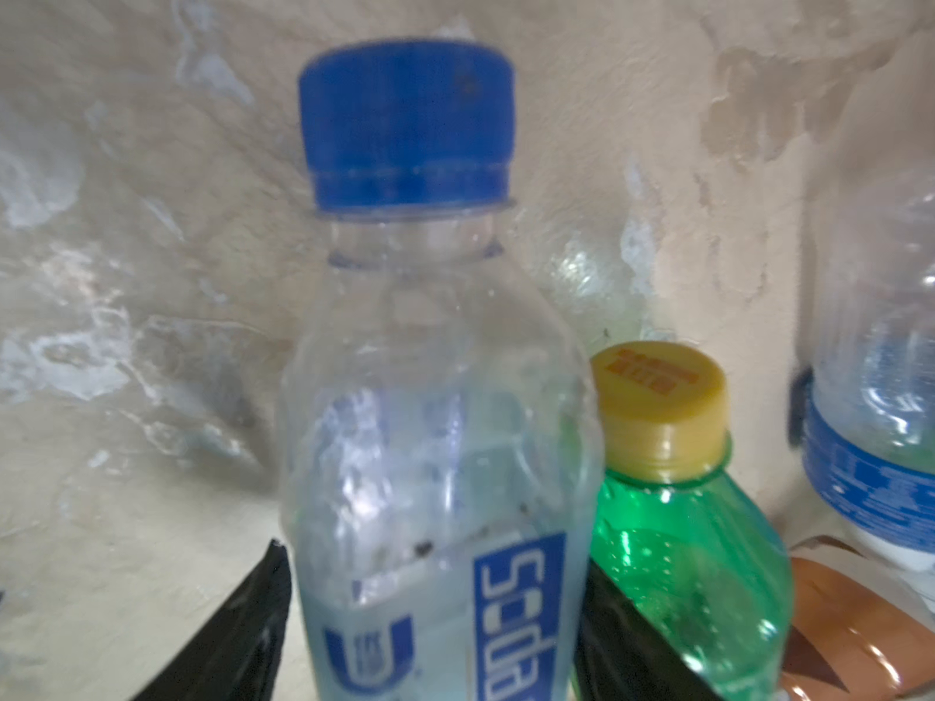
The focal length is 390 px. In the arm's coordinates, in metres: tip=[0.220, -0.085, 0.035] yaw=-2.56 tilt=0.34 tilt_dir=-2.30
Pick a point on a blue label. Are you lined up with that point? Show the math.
Blue label: at (518, 675)
Spot straight below the gripper: (392, 489)
Offset right in the image ≈ 0.009 m
Offset up in the image ≈ 0.004 m
Image right, in the arm's axes = (cos(yaw), sin(yaw)) = (cos(-2.56), sin(-2.56)) = (-0.836, -0.549)
Image up, in the arm's axes = (-sin(yaw), cos(yaw)) = (0.549, -0.836)
Move = offset right * image right + offset up * image up = 0.009 * (-0.836, -0.549) + 0.004 * (0.549, -0.836) = (-0.005, -0.008) m
New position = tip + move = (0.220, -0.085) + (-0.005, -0.008) = (0.215, -0.093) m
Distance to move = sqrt((-0.005)^2 + (-0.008)^2) = 0.009 m
Lined up (within 0.02 m)? 0.009 < 0.02, so yes
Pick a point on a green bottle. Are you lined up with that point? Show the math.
Green bottle: at (685, 546)
Spot straight below the gripper: (392, 489)
Offset right in the image ≈ 0.056 m
Offset up in the image ≈ 0.009 m (measured parallel to the ground, though from here the point appears below the landing spot)
Image right, in the arm's axes = (cos(yaw), sin(yaw)) = (cos(-2.56), sin(-2.56)) = (-0.836, -0.549)
Image up, in the arm's axes = (-sin(yaw), cos(yaw)) = (0.549, -0.836)
Move = offset right * image right + offset up * image up = 0.056 * (-0.836, -0.549) + 0.009 * (0.549, -0.836) = (-0.042, -0.038) m
New position = tip + move = (0.220, -0.085) + (-0.042, -0.038) = (0.178, -0.123) m
Distance to move = sqrt((-0.042)^2 + (-0.038)^2) = 0.057 m
Lined up (within 0.02 m)? 0.057 >= 0.02, so no
